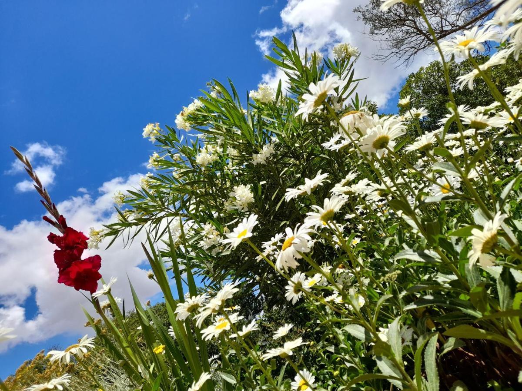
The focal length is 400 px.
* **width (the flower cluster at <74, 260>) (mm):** 97
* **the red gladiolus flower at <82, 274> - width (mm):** 101
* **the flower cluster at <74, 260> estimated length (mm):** 178
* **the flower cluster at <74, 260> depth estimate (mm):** 898
